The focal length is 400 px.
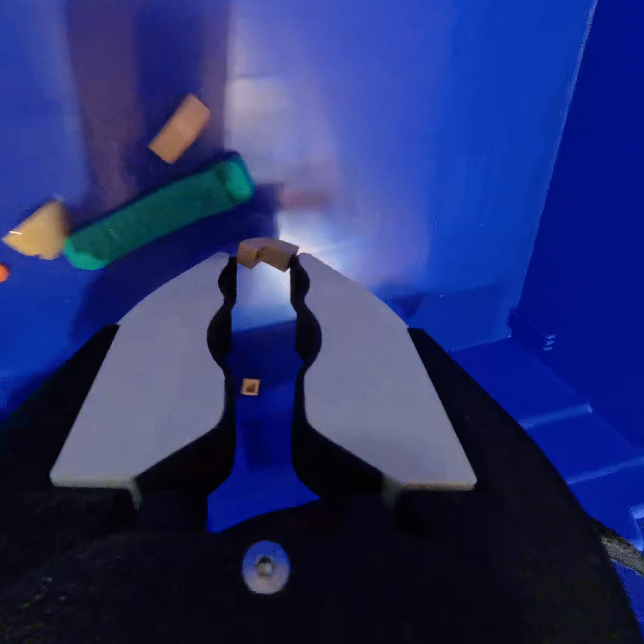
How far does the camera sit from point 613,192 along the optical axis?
0.549ft

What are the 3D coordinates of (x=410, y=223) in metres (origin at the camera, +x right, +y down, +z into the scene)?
(0.036, -0.044, 0.180)

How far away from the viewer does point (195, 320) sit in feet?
0.302

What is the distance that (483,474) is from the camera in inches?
2.82

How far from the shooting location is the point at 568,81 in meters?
0.165

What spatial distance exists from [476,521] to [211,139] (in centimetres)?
13.1

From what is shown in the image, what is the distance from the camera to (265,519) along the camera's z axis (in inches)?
6.36

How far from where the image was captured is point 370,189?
6.49 inches

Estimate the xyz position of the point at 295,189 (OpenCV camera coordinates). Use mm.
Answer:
(-12, -53, 155)

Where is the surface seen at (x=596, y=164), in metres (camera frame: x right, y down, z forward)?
(0.104, -0.063, 0.170)

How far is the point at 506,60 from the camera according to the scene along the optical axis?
15.2 cm

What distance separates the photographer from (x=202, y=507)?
159mm

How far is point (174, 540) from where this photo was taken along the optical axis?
53 mm

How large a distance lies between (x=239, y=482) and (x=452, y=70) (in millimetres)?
182
